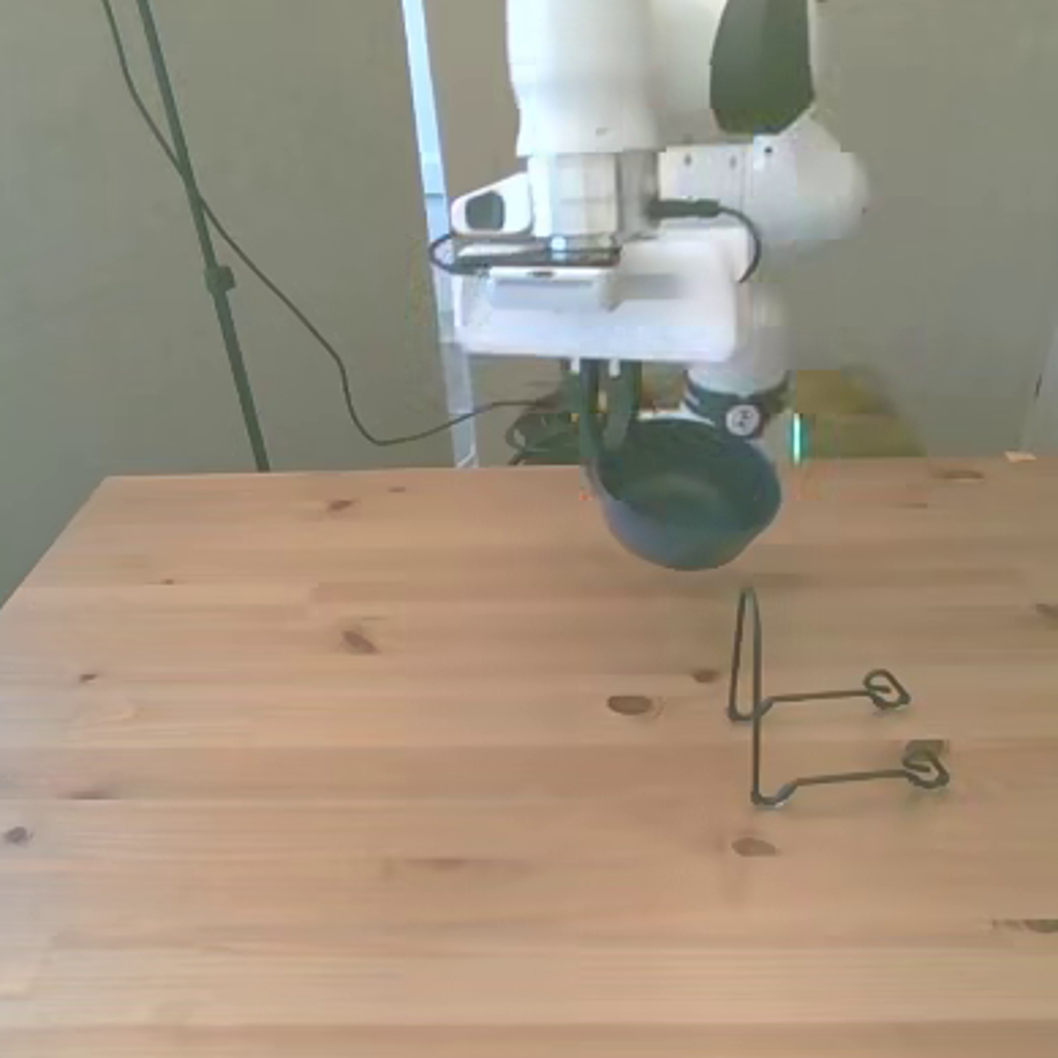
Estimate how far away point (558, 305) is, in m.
0.683
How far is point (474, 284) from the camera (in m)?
0.703
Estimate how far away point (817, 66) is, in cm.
65.6
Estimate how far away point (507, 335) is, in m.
0.707
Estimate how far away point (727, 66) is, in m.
0.644
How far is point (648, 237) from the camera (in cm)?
64.0
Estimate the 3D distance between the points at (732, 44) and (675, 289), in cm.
14.8
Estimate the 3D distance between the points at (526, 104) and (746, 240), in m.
0.152
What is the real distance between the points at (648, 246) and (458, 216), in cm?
12.6
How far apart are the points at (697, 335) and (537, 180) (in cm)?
13.2
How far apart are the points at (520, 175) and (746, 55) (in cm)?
15.2
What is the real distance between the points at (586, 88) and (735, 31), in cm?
10.7
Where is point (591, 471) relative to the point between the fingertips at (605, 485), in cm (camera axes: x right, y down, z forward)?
-1.0, -0.9, -1.2
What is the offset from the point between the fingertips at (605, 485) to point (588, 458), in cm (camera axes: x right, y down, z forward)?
-1.1, -1.8, -1.5
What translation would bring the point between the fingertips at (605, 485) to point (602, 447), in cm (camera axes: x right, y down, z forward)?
-0.2, -2.4, -2.3
